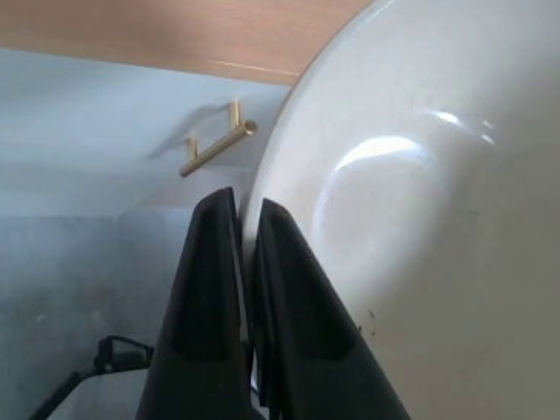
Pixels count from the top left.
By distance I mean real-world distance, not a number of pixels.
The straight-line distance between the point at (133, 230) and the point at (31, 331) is 265 millimeters.
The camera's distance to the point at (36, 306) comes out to 854 millimeters.
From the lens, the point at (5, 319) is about 825 millimeters away.
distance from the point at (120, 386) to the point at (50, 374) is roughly 148 millimeters
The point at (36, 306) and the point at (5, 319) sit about 56 millimeters from each other.
